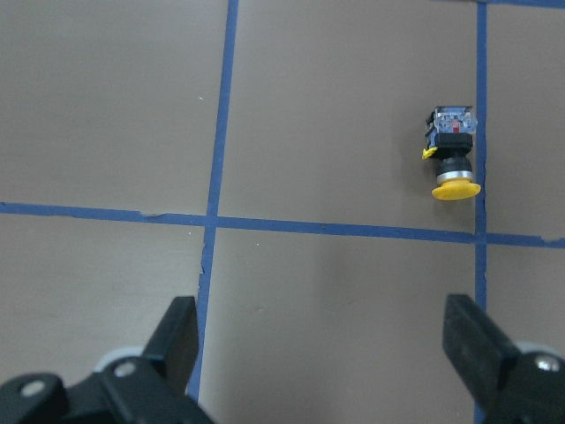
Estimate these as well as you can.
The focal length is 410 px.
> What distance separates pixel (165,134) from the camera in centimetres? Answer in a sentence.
Seen from the camera, pixel (165,134) lies at a depth of 37.8 cm.
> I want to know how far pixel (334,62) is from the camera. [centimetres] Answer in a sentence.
The z-distance from the camera to pixel (334,62) is 39.0 cm.
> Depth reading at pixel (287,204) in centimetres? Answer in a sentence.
The photo places pixel (287,204) at a depth of 36.9 cm.
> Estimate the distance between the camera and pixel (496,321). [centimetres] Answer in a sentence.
The camera sees pixel (496,321) at a depth of 35.3 cm.
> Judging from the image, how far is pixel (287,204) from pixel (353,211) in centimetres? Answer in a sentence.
The distance from pixel (287,204) to pixel (353,211) is 5.9 cm.
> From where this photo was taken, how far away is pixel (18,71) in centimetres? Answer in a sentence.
From where the picture was taken, pixel (18,71) is about 38.8 cm away.
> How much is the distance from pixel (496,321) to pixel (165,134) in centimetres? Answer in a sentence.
The distance from pixel (496,321) to pixel (165,134) is 33.5 cm.
